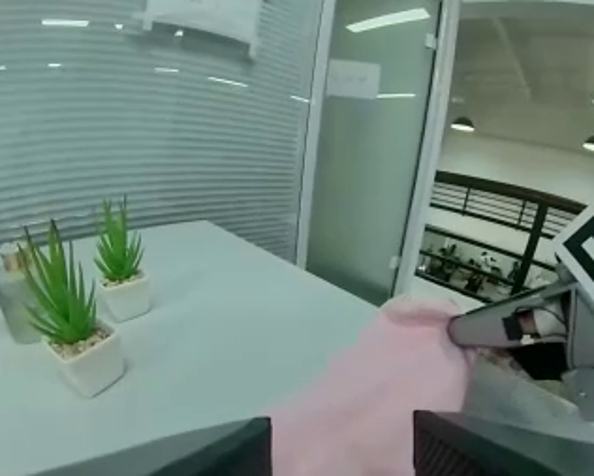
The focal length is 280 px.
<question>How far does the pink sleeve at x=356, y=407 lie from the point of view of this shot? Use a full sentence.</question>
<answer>The photo places the pink sleeve at x=356, y=407 at a depth of 19.2 centimetres.</answer>
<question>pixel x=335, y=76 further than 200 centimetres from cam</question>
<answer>no</answer>
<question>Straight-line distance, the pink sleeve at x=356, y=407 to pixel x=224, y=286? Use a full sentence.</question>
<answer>In the real scene, the pink sleeve at x=356, y=407 and pixel x=224, y=286 are separated by 25.9 centimetres, point to point.</answer>
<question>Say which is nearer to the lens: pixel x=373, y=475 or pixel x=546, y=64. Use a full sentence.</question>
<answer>Depth-wise, of pixel x=373, y=475 and pixel x=546, y=64, the nearer is pixel x=373, y=475.</answer>
